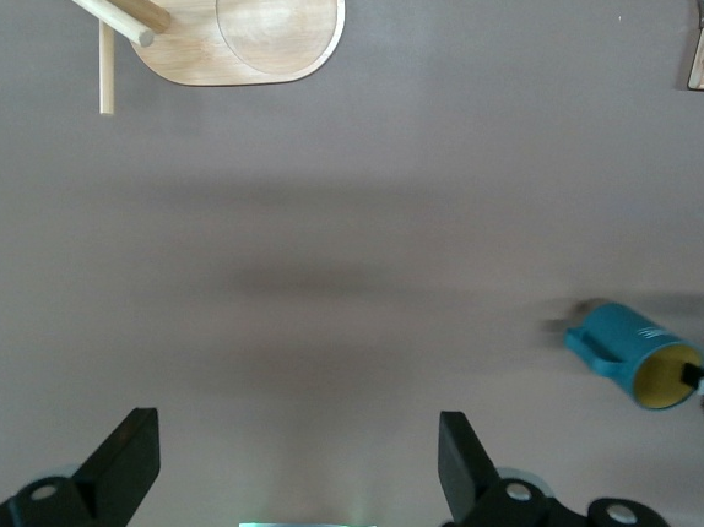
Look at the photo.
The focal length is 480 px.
What's the actual width across the cup located at <634, 349> (cm)? Tell me briefly.
The width of the cup located at <634, 349> is 7.4 cm.
How far away does the cup located at <634, 349> sit from the point where this was shot (cm)? Tell me briefly.
The distance between the lens and the cup located at <634, 349> is 46.5 cm.
The rack located at <243, 12> is how far from the camera (cm)? Tell me briefly.
In camera coordinates, the rack located at <243, 12> has a depth of 46.7 cm.
